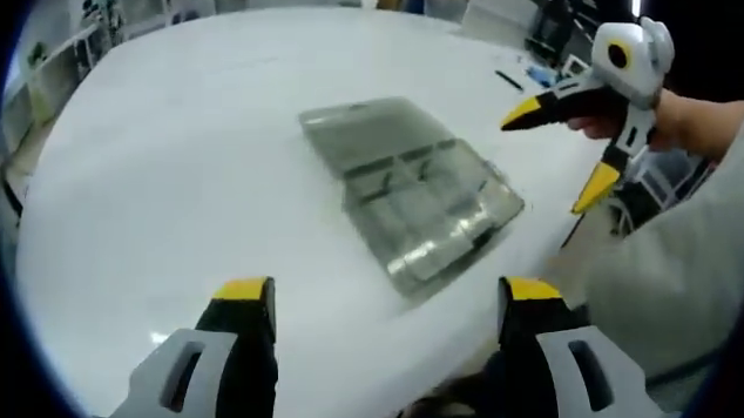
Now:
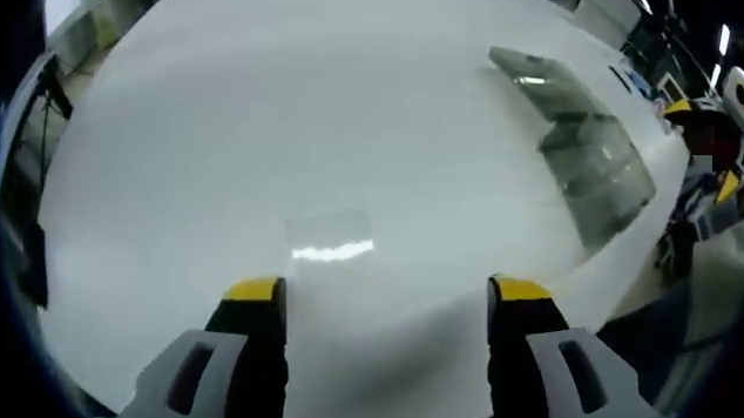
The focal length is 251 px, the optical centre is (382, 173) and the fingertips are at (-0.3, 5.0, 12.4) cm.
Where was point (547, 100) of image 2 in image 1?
[351, 153]
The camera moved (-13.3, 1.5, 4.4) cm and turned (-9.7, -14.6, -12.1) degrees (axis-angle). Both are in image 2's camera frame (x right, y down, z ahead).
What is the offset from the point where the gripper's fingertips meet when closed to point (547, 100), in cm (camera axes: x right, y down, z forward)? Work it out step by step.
In image 1: (351, 153)
Lens distortion: too large to triangulate
Depth by eye ~ 21.2 cm
Right of the camera ~ 17.2 cm
Down from the camera ~ -7.7 cm
Offset = (right, down, depth) - fingertips = (17.2, -7.7, 21.2) - (-0.3, 5.0, 12.4) = (17.5, -12.7, 8.8) cm
Would closing now pinch that exact spot? no
